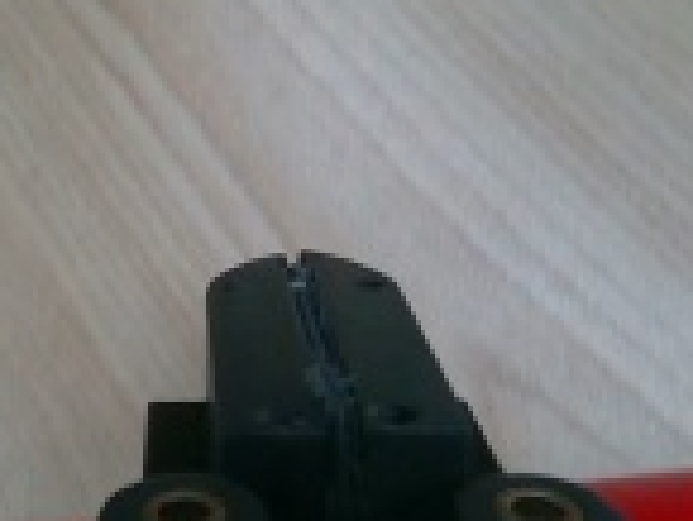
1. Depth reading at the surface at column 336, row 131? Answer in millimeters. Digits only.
149
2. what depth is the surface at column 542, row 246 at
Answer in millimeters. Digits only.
140
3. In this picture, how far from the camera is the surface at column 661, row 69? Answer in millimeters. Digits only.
148
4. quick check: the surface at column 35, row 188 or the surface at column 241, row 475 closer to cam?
surface at column 241, row 475
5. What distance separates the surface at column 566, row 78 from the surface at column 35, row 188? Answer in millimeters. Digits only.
77
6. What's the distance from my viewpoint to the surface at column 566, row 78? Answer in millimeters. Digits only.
149
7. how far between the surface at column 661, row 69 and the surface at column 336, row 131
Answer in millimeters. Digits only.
44
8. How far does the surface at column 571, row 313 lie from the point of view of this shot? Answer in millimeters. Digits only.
136
